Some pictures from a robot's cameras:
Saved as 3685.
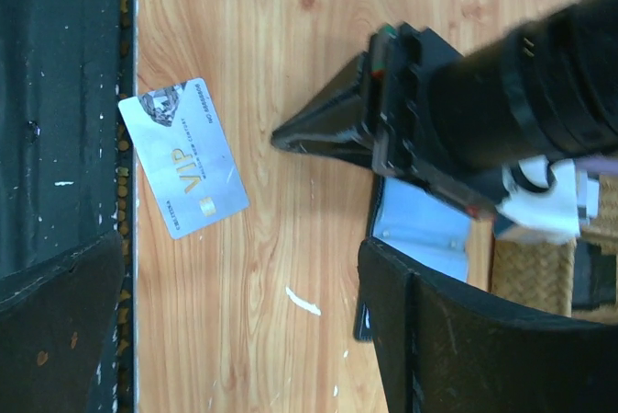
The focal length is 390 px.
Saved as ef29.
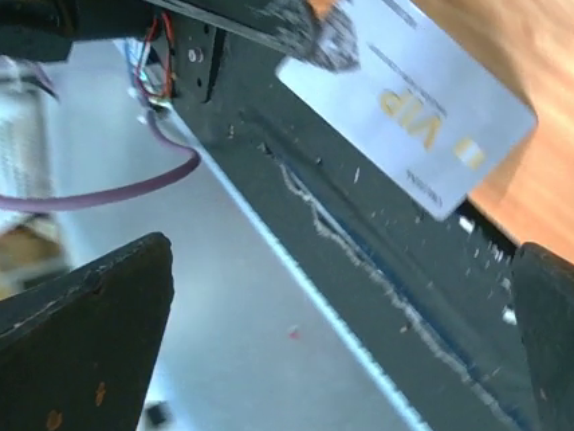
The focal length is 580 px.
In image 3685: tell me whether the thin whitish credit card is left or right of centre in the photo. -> left
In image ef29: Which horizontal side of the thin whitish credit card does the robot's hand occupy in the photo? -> left
